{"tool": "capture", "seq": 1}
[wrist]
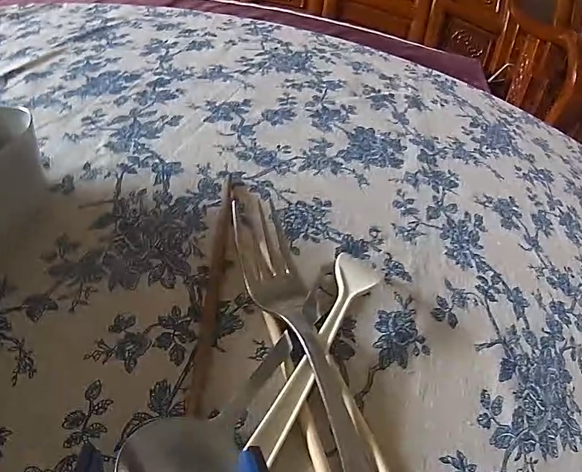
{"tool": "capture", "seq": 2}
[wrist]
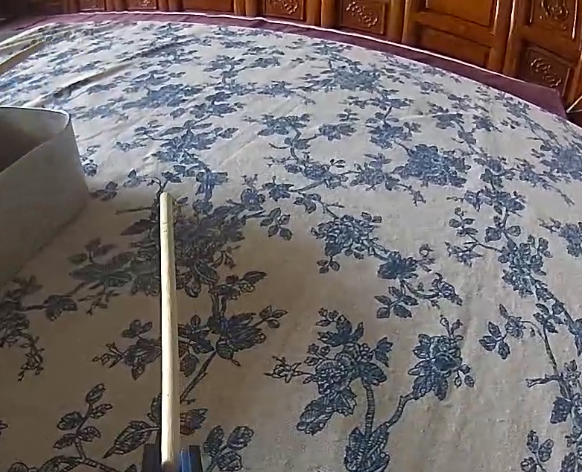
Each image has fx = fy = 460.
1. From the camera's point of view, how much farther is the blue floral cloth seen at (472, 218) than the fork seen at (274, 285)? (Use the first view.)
3.6 inches
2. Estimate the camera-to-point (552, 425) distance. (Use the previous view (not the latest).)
7.9 inches
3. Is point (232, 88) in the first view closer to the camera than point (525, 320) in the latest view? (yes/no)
no
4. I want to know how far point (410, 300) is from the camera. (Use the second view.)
8.4 inches
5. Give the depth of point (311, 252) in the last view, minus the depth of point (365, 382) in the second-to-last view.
1.5 inches
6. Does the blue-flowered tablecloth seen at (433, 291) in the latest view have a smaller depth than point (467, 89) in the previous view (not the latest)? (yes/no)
yes
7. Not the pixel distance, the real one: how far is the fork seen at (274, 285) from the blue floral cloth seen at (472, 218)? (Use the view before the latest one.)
6.8 inches
